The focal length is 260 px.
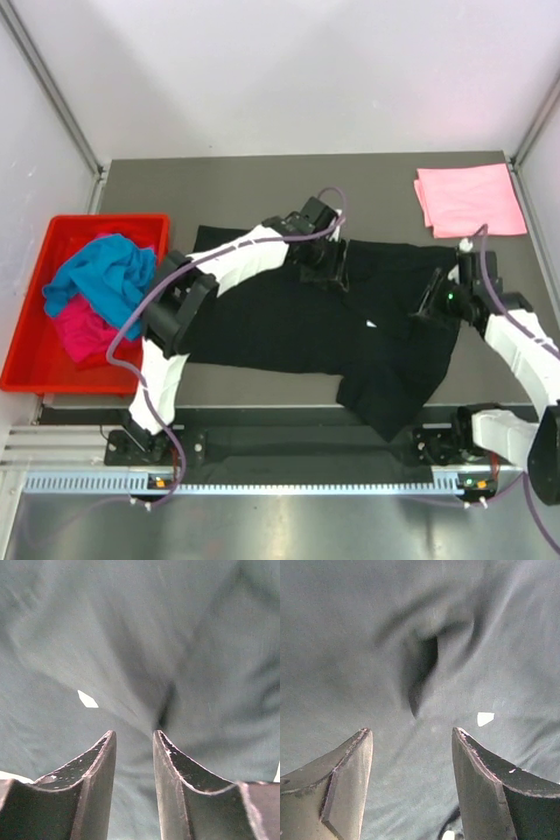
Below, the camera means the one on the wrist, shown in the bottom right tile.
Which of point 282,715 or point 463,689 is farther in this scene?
point 463,689

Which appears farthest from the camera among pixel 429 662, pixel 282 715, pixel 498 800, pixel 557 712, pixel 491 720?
pixel 557 712

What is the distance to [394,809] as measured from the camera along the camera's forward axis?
234 millimetres

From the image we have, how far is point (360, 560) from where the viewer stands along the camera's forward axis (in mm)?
136

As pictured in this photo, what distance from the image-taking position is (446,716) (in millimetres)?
213

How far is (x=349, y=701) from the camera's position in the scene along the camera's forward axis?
0.168 m

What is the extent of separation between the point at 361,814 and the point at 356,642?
0.313 feet

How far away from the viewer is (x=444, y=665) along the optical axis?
0.190 metres

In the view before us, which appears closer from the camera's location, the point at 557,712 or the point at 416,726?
the point at 416,726

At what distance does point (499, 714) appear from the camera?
242 mm

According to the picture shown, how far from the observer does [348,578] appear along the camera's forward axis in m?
0.137

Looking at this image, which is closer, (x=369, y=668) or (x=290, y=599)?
(x=290, y=599)

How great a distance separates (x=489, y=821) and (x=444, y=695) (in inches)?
5.20

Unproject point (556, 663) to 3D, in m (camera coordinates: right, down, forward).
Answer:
(0.128, -0.034, 0.246)

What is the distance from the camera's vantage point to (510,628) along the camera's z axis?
204 millimetres

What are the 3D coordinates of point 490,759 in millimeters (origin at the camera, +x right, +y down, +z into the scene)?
(26, 22, 97)

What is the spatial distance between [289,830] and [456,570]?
16.3 cm

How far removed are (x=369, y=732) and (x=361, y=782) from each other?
30 millimetres

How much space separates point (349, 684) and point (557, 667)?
19.6 cm

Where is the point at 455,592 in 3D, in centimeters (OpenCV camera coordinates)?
(2.3, -7.0, 16.9)

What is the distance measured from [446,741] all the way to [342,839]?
148 millimetres

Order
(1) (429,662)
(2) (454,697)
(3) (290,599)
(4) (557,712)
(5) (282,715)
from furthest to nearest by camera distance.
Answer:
(4) (557,712) > (2) (454,697) > (1) (429,662) > (5) (282,715) > (3) (290,599)

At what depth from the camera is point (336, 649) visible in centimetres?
15.0
